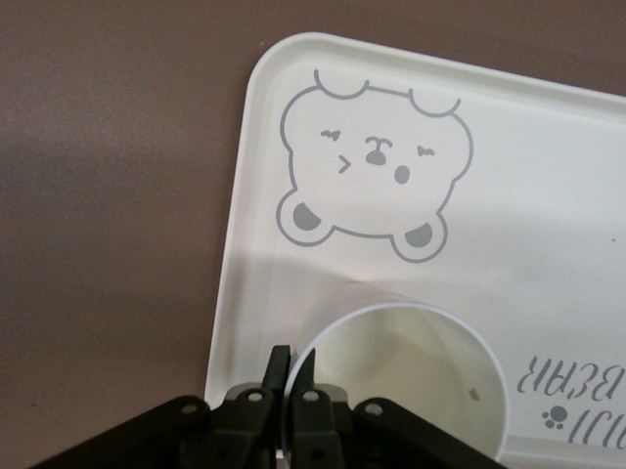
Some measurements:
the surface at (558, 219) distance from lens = 8.4 inches
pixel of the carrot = Not in frame
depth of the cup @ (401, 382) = 7.4 inches
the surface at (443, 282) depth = 8.4 inches
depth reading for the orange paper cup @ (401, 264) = Not in the image
